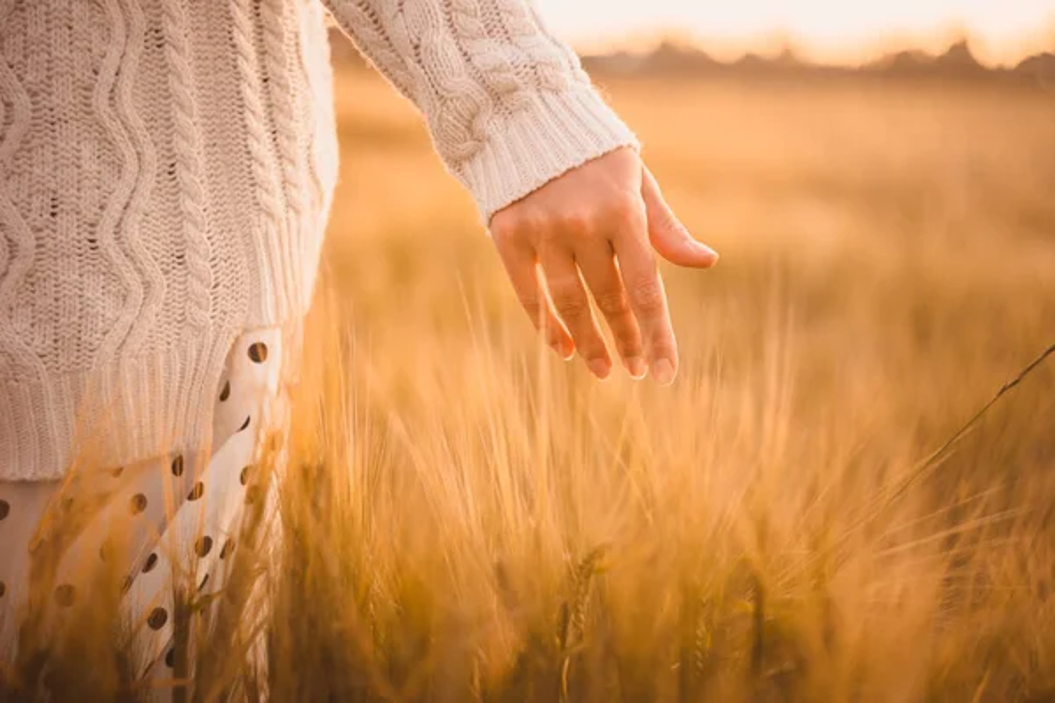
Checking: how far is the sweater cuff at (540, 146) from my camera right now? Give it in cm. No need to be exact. Roughly 88 cm.
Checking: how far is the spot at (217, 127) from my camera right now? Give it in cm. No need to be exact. Roughly 93 cm.
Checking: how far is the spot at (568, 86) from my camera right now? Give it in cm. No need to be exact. Roughly 90 cm.
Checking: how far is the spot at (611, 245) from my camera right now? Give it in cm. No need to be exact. Roughly 87 cm.
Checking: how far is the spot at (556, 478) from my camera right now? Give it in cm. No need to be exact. Roughly 111 cm.
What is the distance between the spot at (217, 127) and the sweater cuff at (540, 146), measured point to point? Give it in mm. Roughly 215 mm.
